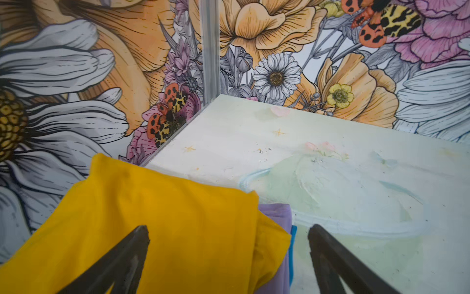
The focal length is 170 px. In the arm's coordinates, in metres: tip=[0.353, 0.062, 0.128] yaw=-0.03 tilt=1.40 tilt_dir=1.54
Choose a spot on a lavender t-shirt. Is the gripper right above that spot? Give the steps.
Lavender t-shirt: at (276, 211)
Where the gripper would land: (226, 268)
Offset right in the image ≈ 0.054 m
Offset up in the image ≈ 0.056 m
Image right, in the arm's axes = (cos(yaw), sin(yaw)) = (cos(-0.03), sin(-0.03)) = (1.000, -0.030)
Image up, in the arm's axes = (-sin(yaw), cos(yaw)) = (0.030, 1.000)
Move = offset right × image right + offset up × image up = 0.054 × (1.000, -0.030) + 0.056 × (0.030, 1.000) = (0.056, 0.054) m
Goal = tip + move = (0.353, 0.062) + (0.056, 0.054) = (0.409, 0.116) m
Length of the move = √(0.056² + 0.054²) = 0.078 m
Lined up (within 0.02 m)? 0.078 ≥ 0.02, so no
